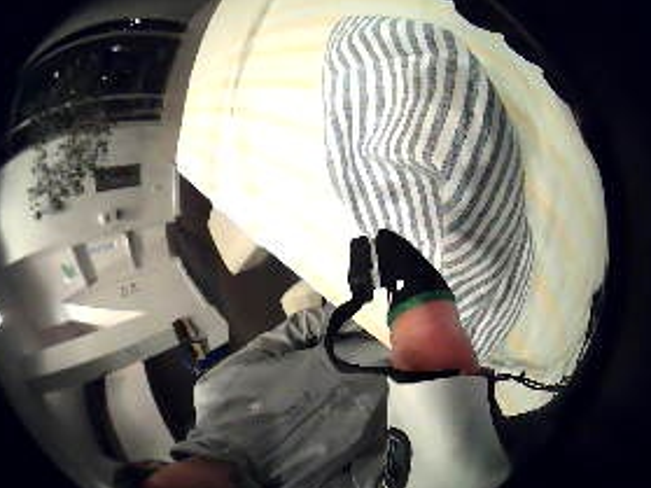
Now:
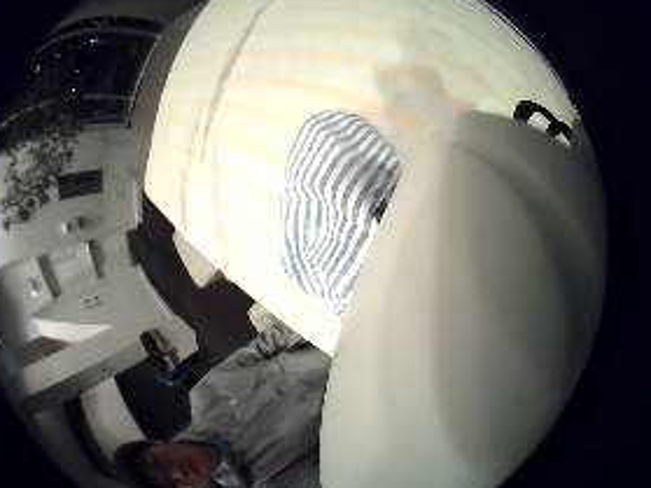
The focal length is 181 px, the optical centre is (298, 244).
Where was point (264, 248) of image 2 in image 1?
[304, 188]
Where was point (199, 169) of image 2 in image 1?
[230, 119]
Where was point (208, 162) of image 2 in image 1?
[240, 107]
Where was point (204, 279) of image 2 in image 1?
[239, 261]
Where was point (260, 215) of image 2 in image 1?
[298, 145]
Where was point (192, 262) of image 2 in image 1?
[227, 245]
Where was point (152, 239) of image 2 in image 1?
[190, 230]
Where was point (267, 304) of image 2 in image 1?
[304, 270]
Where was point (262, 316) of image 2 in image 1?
[298, 300]
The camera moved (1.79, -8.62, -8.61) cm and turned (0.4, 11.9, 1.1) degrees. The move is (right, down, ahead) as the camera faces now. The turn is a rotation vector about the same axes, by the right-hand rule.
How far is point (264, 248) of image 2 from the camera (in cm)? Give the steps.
In image 1: (304, 188)
Lens distortion: small
Corrected for the turn = (304, 188) rotated by (-0.4, -11.9, -1.1) degrees = (265, 189)
Parallax in y = 189 - 248 = -59 px
Pixels from centre = 189 - 244 = -55 px
Depth = (focal length * move down - pixels from centre * move ahead) / parallax = (181 * (-8.62) - (-55) * (-8.61)) / (-59) = (-1560.22 - 473.55) / (-59) = -2033.77 / (-59) = 34.5 cm
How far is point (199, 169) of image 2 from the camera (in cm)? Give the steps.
In image 1: (230, 119)
Lens distortion: too large to triangulate
Depth ≈ 37.5 cm
